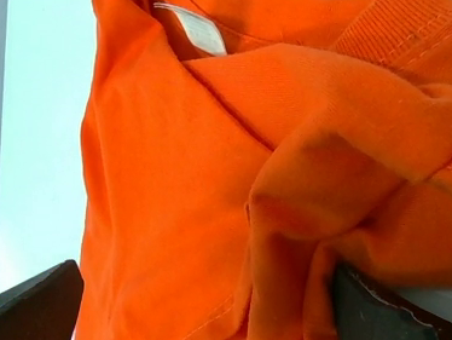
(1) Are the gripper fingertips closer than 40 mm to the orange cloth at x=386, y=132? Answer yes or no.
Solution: No
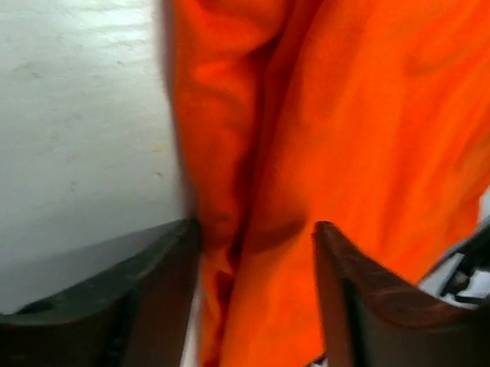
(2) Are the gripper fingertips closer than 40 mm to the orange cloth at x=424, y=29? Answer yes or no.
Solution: No
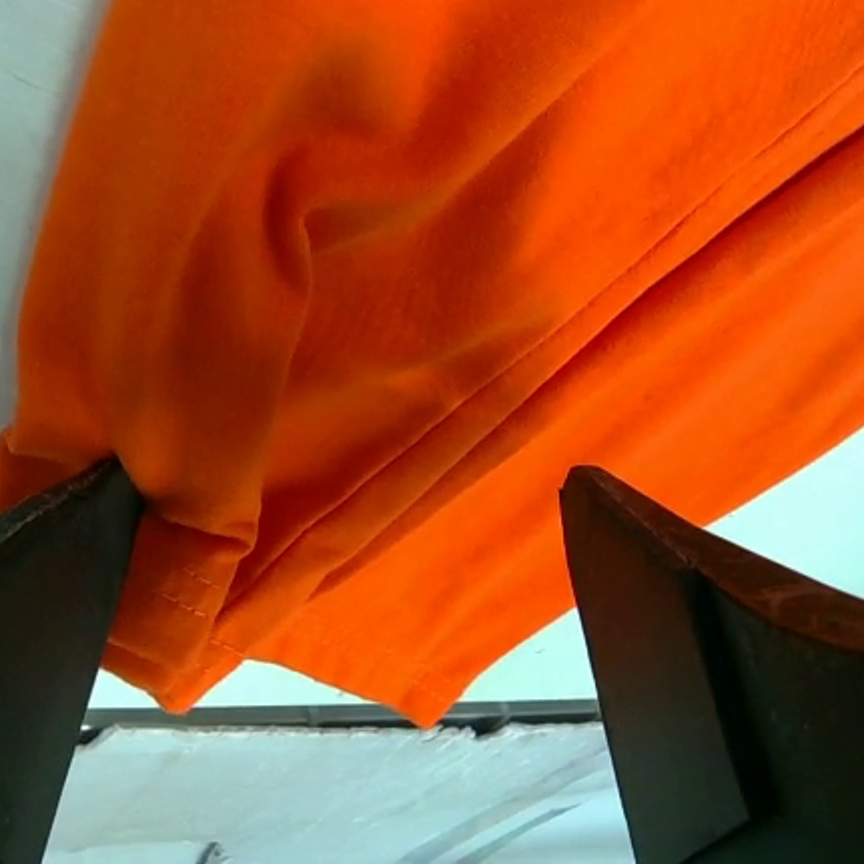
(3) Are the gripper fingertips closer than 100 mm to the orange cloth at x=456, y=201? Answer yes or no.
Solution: Yes
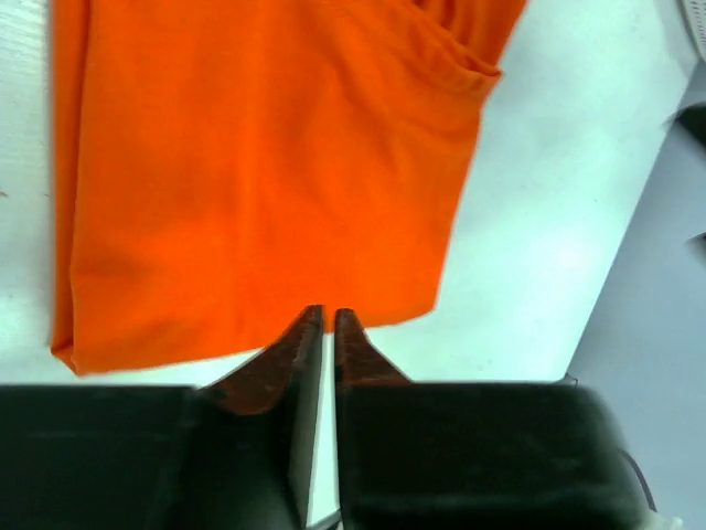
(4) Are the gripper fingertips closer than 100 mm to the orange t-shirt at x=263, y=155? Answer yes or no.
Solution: Yes
